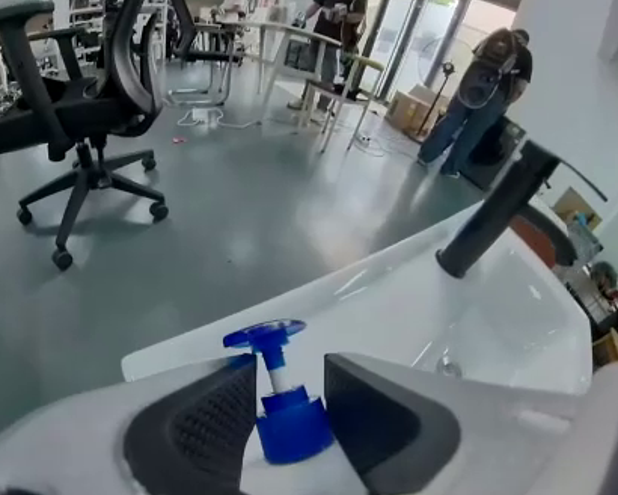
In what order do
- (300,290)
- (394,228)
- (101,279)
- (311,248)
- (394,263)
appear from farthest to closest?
(394,228) → (311,248) → (101,279) → (394,263) → (300,290)

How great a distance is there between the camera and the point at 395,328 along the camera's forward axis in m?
0.20

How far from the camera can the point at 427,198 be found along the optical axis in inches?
64.80

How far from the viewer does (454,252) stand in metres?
0.27

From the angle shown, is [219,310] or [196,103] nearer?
[219,310]

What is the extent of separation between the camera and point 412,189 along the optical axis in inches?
65.47

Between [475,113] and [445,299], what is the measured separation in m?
2.33

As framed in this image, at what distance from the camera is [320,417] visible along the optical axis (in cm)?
8.6

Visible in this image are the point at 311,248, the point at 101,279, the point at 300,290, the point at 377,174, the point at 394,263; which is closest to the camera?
the point at 300,290

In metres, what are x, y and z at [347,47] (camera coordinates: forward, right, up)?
(1.454, 0.335, 1.578)

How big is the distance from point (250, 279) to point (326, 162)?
107.2 cm

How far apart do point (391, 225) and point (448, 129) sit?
4.798 feet

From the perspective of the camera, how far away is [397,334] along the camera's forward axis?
0.19m

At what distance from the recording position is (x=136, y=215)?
2.478 feet

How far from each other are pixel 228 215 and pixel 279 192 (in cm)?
31.4

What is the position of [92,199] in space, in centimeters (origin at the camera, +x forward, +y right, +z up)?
(72.2, -92.1, 20.3)

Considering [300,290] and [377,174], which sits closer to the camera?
[300,290]

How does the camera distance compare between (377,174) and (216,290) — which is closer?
(216,290)

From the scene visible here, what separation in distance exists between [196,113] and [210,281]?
4.857 ft

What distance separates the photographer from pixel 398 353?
0.18 meters

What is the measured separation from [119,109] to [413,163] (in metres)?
2.34

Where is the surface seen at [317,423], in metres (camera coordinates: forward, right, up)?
(0.084, 0.005, -0.075)

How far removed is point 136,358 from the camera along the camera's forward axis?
111mm
